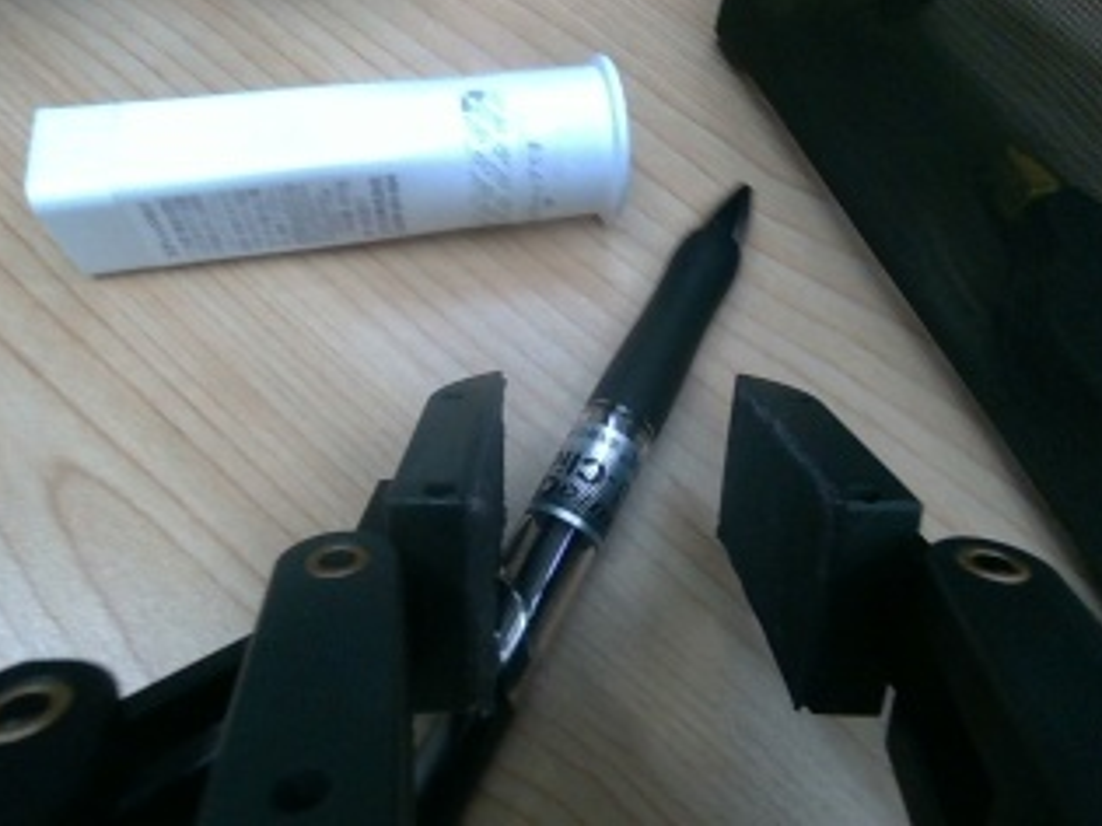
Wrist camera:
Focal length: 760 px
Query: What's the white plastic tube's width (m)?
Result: 0.023 m
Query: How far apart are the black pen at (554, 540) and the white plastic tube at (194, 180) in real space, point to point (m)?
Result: 0.074 m
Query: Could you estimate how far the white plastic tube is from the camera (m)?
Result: 0.111 m
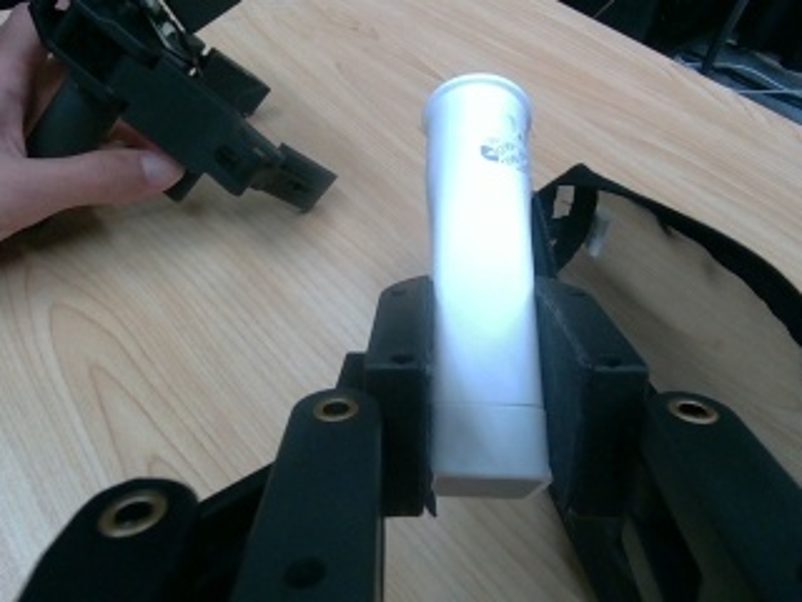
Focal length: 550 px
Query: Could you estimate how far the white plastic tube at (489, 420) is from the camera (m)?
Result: 0.091 m
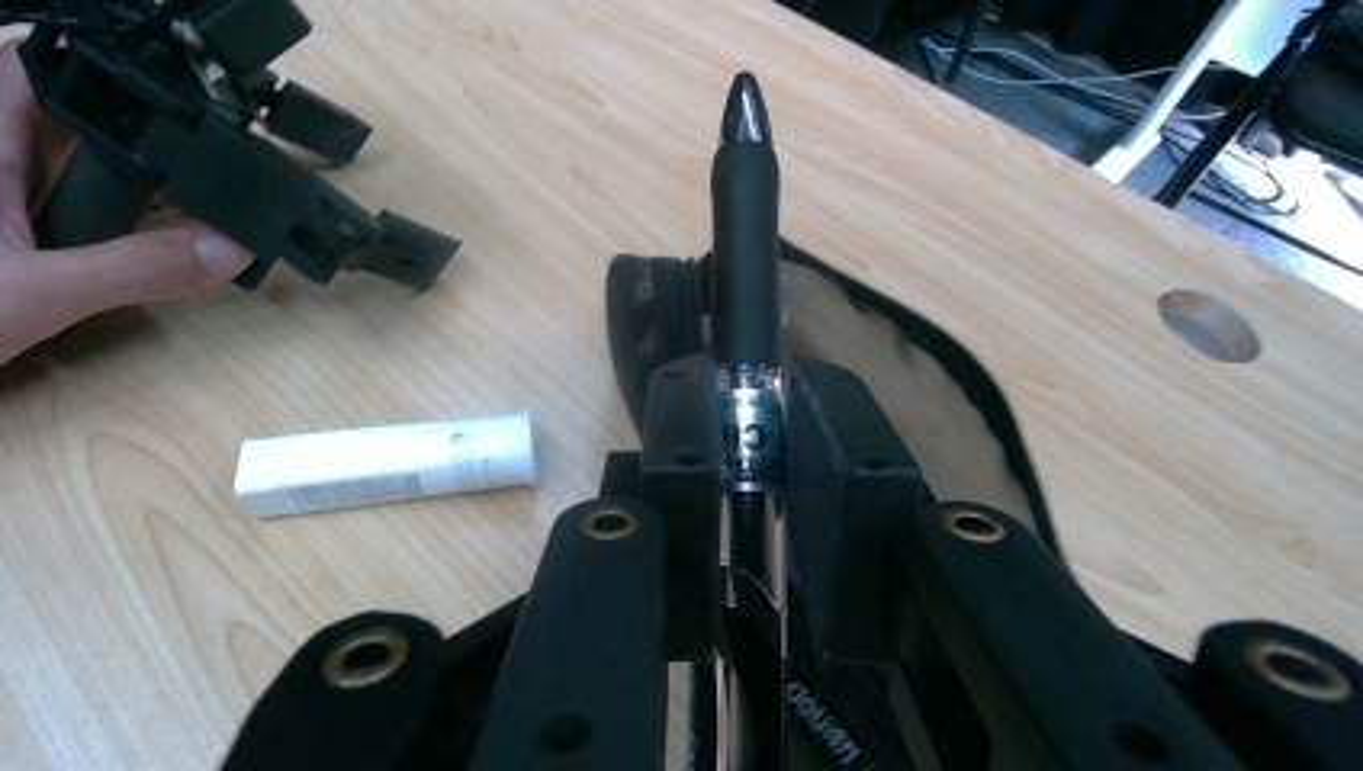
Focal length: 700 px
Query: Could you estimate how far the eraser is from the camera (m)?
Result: 0.215 m
